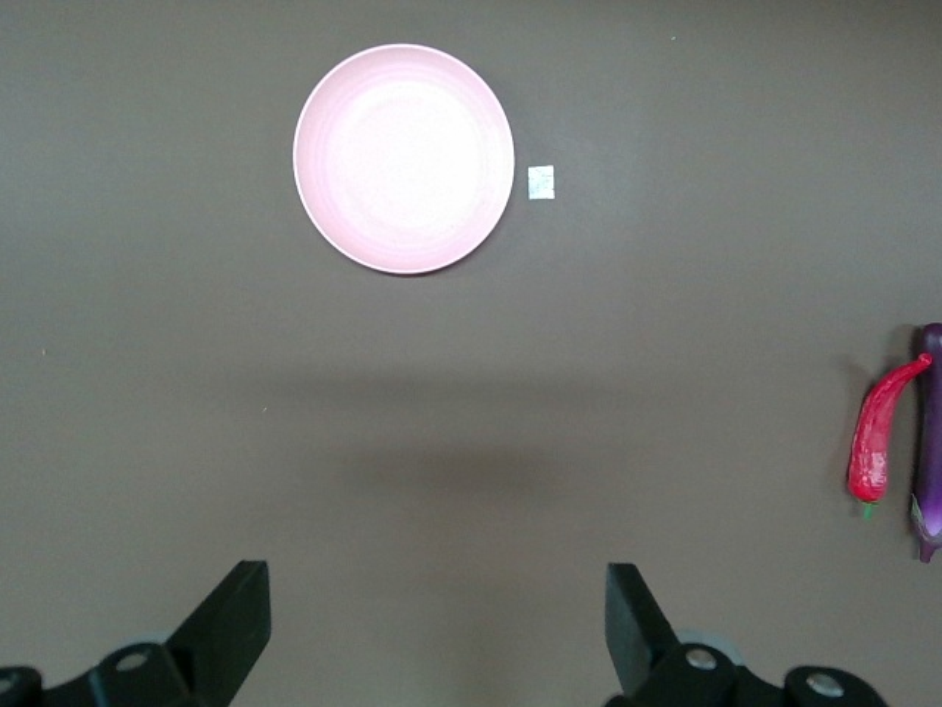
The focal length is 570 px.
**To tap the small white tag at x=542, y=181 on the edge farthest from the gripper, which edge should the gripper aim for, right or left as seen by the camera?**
right

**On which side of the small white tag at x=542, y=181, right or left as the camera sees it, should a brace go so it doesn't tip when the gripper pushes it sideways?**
right

